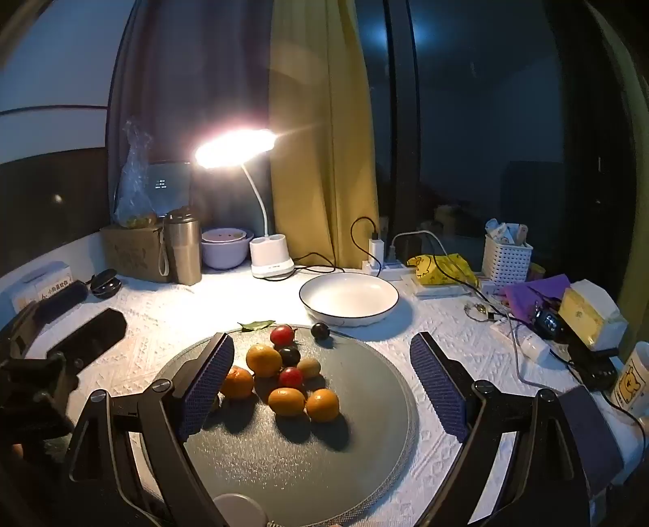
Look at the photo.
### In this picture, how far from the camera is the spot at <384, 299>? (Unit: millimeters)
453 millimeters

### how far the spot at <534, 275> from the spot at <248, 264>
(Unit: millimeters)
725 millimeters

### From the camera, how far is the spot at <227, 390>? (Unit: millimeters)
227 millimeters

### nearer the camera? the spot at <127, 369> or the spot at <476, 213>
the spot at <127, 369>

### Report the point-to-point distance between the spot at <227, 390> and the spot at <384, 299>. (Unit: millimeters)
320 millimeters

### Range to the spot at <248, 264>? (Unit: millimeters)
651 millimeters

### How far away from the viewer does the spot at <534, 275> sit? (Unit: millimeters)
421 millimeters

